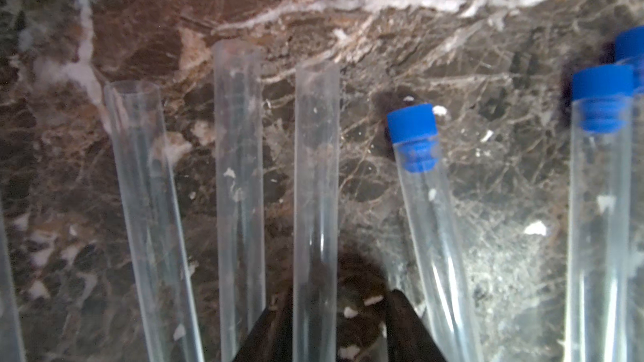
The gripper must shift which way to line up with the blue stopper @ (411, 121), left or right?
=> Right.
The gripper must shift which way to line up with the test tube @ (451, 321), left or right?
=> Right.
The gripper must shift which way to line up with the bare tube @ (236, 55), left or right?
=> Left.
Suppose you drive the end effector forward by 4 inches. Would you still come up short of the bare tube @ (236, 55)?
=> No.
Would moving the gripper 1.9 inches in its pointing direction leave it still before the blue stopper @ (411, 121)?
=> No.
